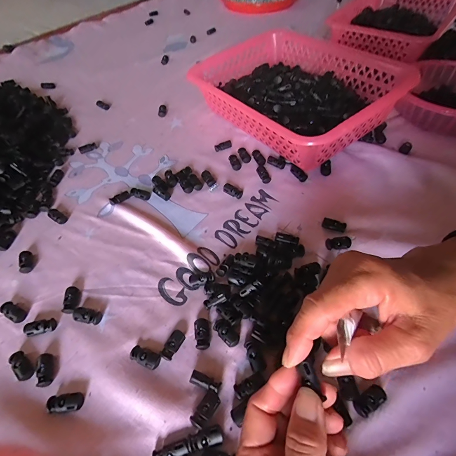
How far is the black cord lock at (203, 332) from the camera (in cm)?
28.9
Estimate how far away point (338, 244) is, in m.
0.34
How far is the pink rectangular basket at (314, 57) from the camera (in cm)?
48.4
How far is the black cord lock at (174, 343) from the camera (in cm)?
28.4
